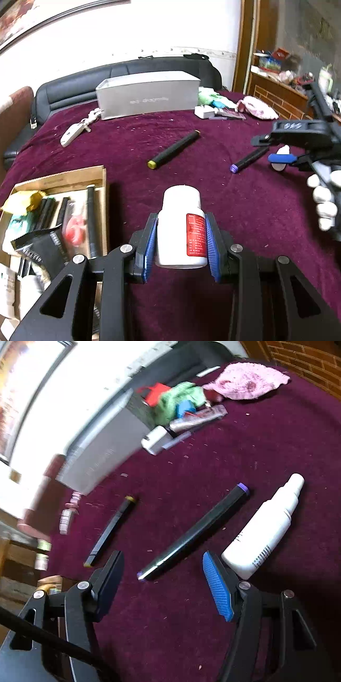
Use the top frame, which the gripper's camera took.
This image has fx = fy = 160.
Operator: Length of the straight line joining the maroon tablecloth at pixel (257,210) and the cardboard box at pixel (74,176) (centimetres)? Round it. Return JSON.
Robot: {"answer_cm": 28}
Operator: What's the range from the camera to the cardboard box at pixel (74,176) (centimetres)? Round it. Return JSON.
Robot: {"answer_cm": 21}
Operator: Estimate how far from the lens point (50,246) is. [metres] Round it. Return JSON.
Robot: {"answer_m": 0.12}
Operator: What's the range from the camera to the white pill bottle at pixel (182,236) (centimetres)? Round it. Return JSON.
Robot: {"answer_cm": 9}
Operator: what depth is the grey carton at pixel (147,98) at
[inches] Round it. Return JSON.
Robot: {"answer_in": 16}
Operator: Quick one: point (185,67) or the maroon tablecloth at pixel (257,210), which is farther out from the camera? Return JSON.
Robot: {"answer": "point (185,67)"}
